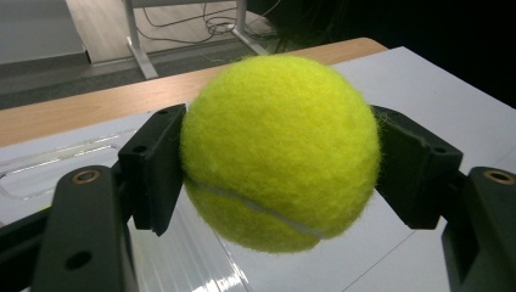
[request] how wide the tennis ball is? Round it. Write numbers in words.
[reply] Seven centimetres.
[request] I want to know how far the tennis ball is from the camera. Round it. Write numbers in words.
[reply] Eight centimetres.
